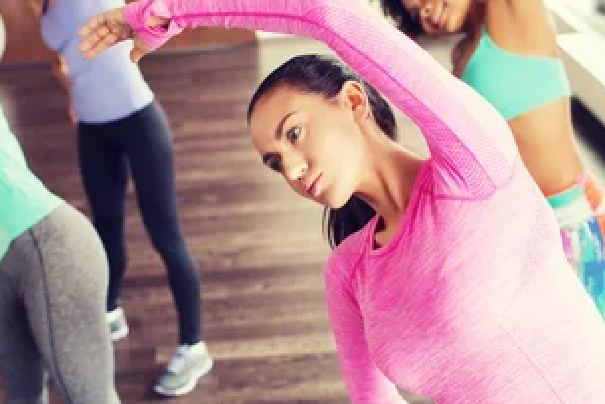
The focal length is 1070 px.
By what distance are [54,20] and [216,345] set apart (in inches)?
44.7

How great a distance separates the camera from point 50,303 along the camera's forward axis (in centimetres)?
212

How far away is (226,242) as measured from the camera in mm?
4200

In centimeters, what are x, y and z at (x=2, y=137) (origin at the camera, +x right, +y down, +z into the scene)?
(-60, -13, 213)

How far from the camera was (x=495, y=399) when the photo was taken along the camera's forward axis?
4.10 feet

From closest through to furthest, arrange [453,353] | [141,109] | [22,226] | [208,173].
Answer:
[453,353], [22,226], [141,109], [208,173]

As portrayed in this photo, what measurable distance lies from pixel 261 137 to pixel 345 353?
34 cm

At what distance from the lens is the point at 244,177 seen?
4.90 metres

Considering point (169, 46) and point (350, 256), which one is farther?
point (169, 46)

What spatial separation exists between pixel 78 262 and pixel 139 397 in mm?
1112

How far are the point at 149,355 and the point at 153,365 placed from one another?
7cm

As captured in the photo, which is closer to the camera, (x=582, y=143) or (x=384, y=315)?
(x=384, y=315)

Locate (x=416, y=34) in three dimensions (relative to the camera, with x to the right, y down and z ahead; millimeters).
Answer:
(244, -360, 2336)

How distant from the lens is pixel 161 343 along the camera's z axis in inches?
137

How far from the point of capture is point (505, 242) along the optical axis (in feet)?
3.97

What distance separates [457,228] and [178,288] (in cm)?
206

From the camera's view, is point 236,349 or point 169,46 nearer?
point 236,349

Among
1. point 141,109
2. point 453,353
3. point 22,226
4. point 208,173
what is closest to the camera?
point 453,353

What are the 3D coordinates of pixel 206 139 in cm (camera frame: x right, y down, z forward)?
(-49, -32, 545)

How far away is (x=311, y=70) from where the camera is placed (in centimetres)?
130

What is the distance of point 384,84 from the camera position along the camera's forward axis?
118cm

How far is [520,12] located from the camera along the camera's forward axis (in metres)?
2.10

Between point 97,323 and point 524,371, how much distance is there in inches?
45.3
